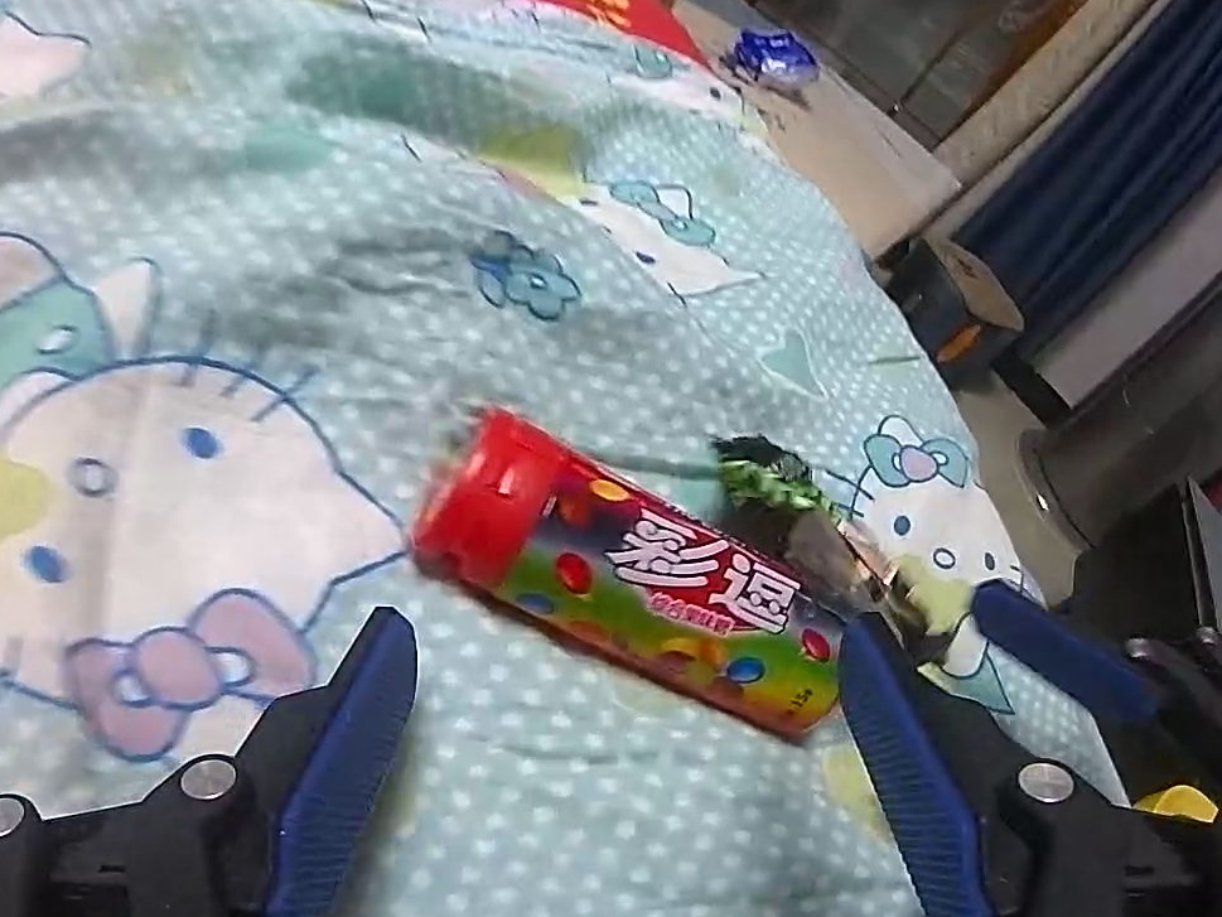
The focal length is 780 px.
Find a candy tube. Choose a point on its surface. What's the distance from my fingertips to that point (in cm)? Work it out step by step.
Where the fingertips would meet: at (631, 634), depth ≈ 13.1 cm
Candy tube: at (629, 594), depth ≈ 14.3 cm
Ahead = object depth − fingertip depth = 14.3 − 13.1 = 1.2 cm
Right of the fingertips ≈ 0.0 cm
Down from the fingertips ≈ -0.4 cm
Distance = √(ahead² + right² + down²) = √(1.2² + 0.0² + (-0.4)²) = 1.3 cm
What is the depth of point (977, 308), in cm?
159.7
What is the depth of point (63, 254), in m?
0.127
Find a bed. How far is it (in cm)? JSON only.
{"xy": [5, 308], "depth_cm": 11.6}
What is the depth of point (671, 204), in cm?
27.9
